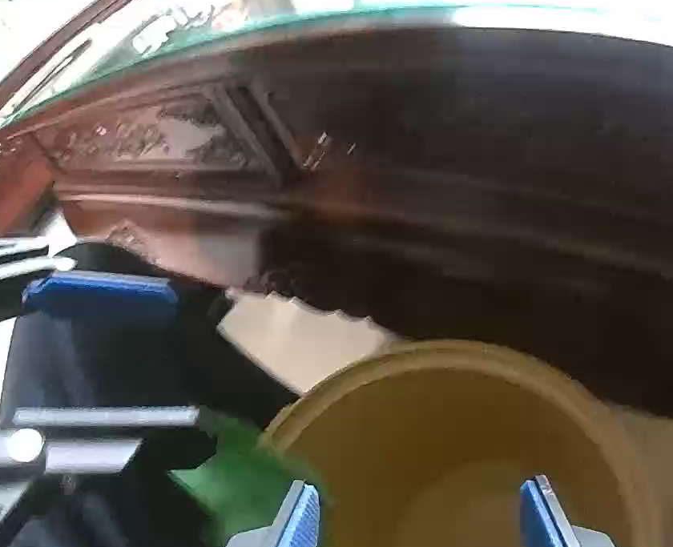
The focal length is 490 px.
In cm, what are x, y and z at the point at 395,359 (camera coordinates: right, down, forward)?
(4.0, 6.0, 33.5)

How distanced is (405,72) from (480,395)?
8.89 inches

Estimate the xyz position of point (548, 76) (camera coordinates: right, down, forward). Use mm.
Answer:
(80, -83, 174)

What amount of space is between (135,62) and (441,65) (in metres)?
0.215

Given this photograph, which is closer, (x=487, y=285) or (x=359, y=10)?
(x=359, y=10)

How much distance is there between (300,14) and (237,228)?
234 millimetres

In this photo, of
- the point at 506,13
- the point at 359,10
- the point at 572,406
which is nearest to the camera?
the point at 506,13

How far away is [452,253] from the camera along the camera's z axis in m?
0.294

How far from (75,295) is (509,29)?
0.180m

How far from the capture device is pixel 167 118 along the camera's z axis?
36.2 centimetres

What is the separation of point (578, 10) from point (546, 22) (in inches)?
0.49

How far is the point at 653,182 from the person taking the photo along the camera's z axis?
0.182 meters

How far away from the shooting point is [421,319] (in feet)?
1.149

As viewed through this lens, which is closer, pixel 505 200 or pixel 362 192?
pixel 505 200

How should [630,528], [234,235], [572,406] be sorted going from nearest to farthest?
[630,528] < [572,406] < [234,235]

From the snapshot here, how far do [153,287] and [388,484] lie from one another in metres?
0.334

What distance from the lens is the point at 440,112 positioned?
0.225 meters

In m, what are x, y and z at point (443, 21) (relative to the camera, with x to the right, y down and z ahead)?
(0.035, -0.096, 0.165)

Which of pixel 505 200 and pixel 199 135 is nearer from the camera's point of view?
pixel 505 200

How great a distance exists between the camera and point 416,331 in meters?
0.362

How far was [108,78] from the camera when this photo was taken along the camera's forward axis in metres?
0.317

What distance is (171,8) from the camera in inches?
15.40

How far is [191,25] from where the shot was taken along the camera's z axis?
0.292m
